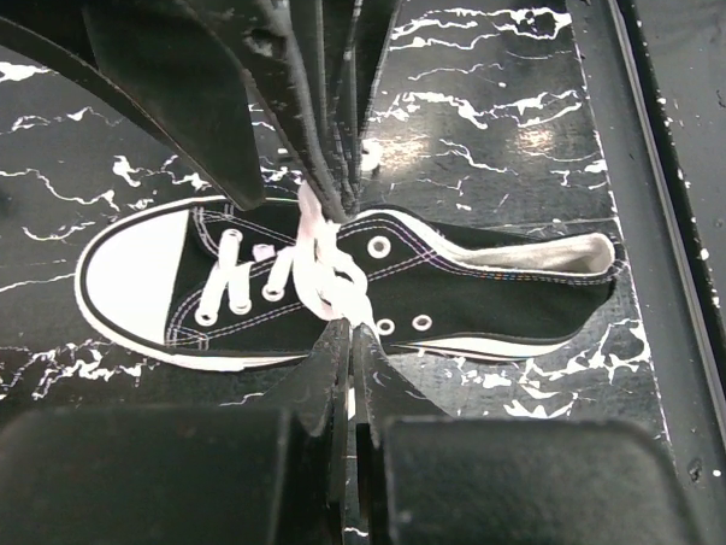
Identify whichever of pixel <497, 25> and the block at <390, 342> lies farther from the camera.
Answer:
Not in frame
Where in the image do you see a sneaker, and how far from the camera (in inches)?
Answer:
<493, 289>, 8 in
